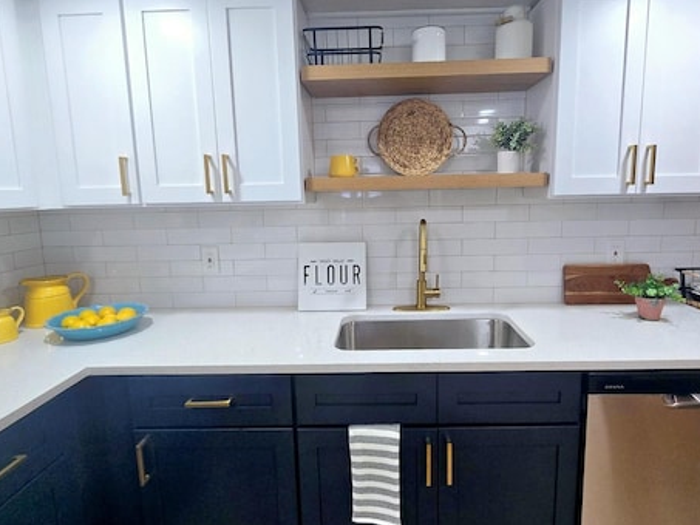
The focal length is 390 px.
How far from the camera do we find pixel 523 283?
73.3 inches

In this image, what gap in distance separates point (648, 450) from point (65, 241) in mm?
2565

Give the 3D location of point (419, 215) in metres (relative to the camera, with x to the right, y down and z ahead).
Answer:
(0.34, -0.23, 1.86)

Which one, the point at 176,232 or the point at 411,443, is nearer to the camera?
the point at 411,443

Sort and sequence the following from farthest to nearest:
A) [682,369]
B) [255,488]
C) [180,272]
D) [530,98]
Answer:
[180,272], [530,98], [255,488], [682,369]

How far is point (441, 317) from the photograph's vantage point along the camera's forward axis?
71.4 inches

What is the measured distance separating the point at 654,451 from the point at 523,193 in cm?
110

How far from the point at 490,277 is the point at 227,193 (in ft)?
4.10

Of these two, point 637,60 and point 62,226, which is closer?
point 637,60

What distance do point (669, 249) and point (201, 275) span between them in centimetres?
225

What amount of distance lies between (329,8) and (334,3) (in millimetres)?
50

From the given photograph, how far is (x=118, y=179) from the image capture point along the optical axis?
1.64 m

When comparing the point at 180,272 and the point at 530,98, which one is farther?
the point at 180,272

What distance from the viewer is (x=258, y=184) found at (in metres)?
1.60

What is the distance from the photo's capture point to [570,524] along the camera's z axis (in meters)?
1.35

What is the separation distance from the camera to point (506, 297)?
188 centimetres

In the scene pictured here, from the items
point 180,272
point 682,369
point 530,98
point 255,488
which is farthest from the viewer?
point 180,272

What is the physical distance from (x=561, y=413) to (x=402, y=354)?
1.83ft

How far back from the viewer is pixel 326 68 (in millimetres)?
1517

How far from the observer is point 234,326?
1.71 meters

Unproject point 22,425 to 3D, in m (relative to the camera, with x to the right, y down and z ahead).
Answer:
(-0.89, 0.44, 1.17)

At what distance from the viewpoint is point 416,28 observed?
66.5 inches

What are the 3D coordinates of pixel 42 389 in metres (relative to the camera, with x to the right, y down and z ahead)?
(-0.87, 0.36, 1.21)
